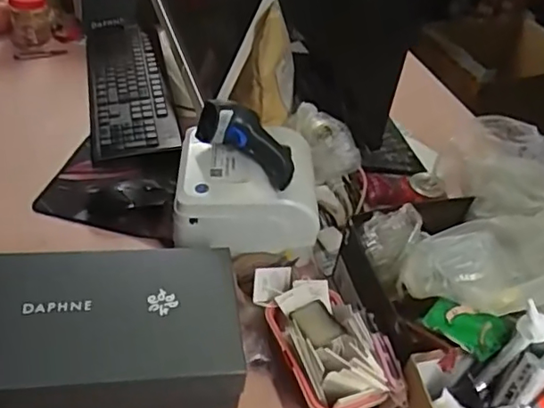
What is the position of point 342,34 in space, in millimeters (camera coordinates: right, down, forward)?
(131, -318, 1084)

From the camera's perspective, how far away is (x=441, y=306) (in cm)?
65.0

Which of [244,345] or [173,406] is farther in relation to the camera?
[244,345]

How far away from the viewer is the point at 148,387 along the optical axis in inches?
23.35

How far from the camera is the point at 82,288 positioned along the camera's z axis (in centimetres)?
64.2

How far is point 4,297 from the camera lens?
62.0 cm

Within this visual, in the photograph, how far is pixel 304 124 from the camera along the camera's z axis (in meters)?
0.948

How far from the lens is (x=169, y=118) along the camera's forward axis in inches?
39.80

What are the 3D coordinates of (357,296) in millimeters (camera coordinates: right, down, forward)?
(115, 124, 790)

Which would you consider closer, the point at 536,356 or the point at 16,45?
the point at 536,356

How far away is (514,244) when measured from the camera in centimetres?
71.2

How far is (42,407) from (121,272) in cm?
15.7

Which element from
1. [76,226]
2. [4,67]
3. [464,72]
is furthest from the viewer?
[464,72]

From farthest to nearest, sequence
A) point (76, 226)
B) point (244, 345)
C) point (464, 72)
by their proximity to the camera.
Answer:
point (464, 72) → point (76, 226) → point (244, 345)

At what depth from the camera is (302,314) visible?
700 millimetres

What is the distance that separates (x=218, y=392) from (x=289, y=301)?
0.152 metres

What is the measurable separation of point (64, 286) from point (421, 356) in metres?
0.393

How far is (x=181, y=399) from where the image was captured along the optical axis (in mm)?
612

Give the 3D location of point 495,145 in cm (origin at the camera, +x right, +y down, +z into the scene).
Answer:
(33.8, -8.9, 88.3)

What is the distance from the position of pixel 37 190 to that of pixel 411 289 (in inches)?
22.67

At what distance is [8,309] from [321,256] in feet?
1.416

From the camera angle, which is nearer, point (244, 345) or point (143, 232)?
point (244, 345)

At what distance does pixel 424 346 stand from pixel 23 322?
42.9cm
